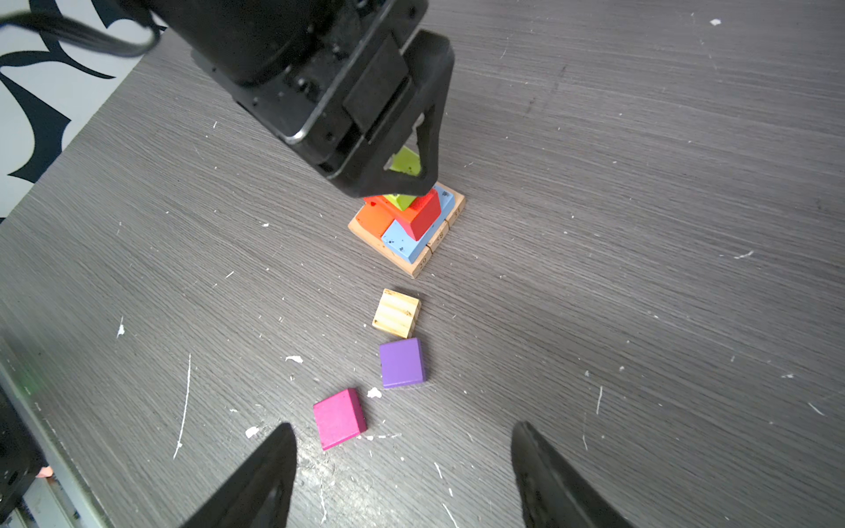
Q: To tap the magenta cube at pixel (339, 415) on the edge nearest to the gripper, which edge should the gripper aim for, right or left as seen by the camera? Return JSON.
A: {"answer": "right"}
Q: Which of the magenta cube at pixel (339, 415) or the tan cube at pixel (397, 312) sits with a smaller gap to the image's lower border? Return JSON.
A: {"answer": "the magenta cube"}
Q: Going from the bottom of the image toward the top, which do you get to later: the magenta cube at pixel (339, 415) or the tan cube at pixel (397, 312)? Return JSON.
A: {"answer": "the tan cube"}
